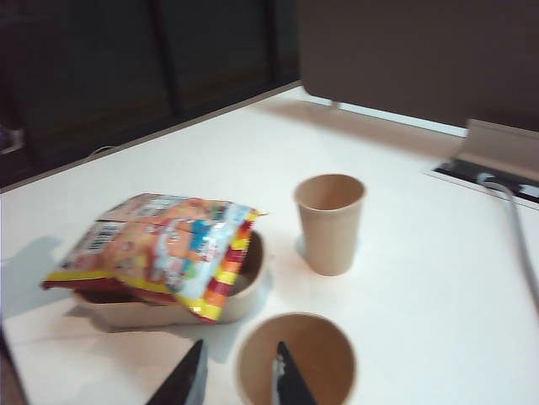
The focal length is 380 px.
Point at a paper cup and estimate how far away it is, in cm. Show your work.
Location: (328, 198)
Opposite edges: (329, 174), (329, 274)
Size in pixels = 274 − 174 = 100 px
Physical size ≈ 10.9 cm
Depth = focal length × physical size / size in pixels = 380 × 10.9 / 100 = 41.4 cm
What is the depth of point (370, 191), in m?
0.559
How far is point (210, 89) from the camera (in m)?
3.349
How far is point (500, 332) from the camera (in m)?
0.340
